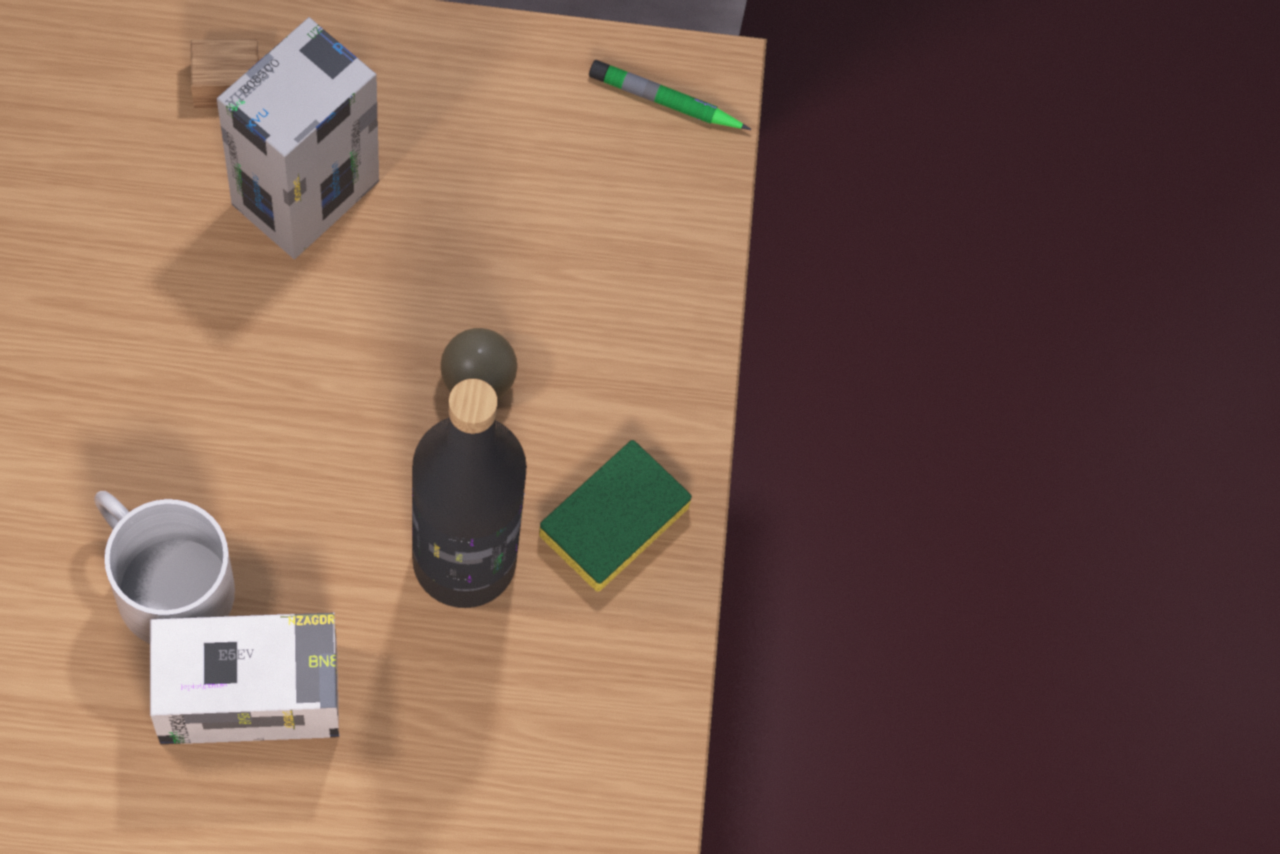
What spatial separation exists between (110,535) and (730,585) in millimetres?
1022

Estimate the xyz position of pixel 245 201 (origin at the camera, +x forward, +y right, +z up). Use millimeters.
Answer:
(2020, -296, 169)

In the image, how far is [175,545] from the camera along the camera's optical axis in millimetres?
1943

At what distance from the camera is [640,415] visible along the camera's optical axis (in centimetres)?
201.3

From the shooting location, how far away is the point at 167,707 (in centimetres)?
182.4

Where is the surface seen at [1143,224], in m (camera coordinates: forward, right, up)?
(2.966, 0.554, 0.223)

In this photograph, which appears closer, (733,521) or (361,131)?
(361,131)

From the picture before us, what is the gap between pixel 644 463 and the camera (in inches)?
77.69

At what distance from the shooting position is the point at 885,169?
116.79 inches

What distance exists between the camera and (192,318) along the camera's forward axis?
2014 millimetres

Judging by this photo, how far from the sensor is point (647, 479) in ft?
6.459

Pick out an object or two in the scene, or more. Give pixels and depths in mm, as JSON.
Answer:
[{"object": "marker", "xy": [662, 95], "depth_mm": 2100}, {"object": "ball", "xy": [479, 360], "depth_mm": 1959}]

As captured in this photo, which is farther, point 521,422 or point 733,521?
point 733,521

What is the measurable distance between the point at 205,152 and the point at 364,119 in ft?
0.572

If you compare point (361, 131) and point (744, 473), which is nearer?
point (361, 131)

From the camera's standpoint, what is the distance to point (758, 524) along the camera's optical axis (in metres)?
2.800

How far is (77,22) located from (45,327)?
26.0 cm

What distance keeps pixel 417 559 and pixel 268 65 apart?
365 millimetres
